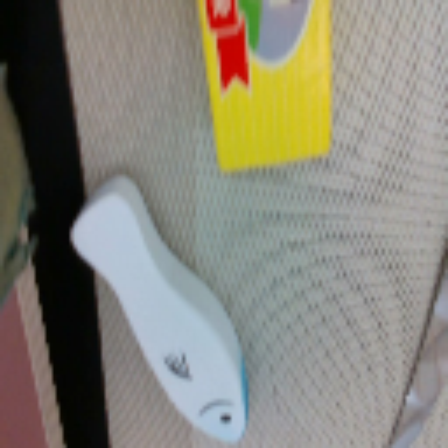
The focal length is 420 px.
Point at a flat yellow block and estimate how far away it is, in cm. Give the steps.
Location: (271, 78)
Endpoints: (211, 85), (330, 85)
Span in the image = 330 − 211 = 119 px
Actual span ≈ 3.4 cm
Distance = focal length × actual span ÷ span in the image = 420 × 3.4 ÷ 119 = 12.0 cm
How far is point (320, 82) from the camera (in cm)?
12.1
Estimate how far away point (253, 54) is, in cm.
11.9
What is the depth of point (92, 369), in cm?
20.0
